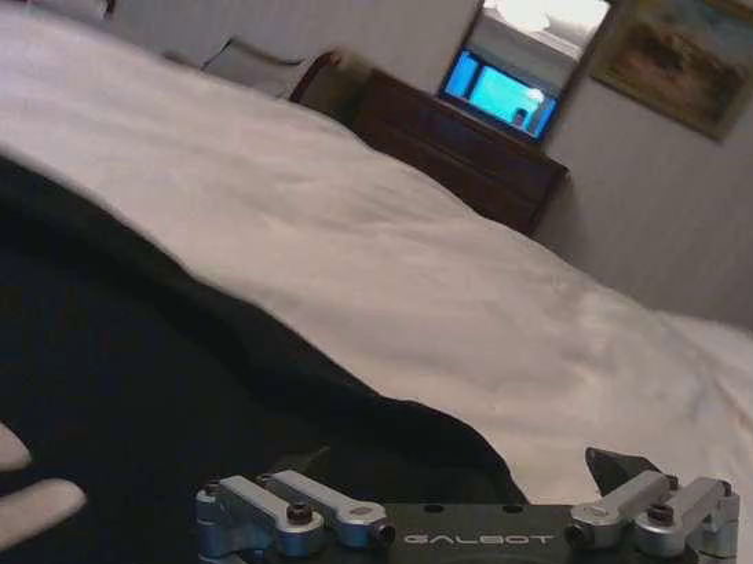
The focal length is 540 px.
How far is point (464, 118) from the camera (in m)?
2.74
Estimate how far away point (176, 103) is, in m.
0.72
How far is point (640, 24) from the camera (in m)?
2.86
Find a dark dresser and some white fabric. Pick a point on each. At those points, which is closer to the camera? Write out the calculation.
Dark dresser: pixel (503, 178), depth ≈ 275.5 cm
White fabric: pixel (435, 303), depth ≈ 44.9 cm
Comparison: 44.9 < 275.5
Answer: white fabric
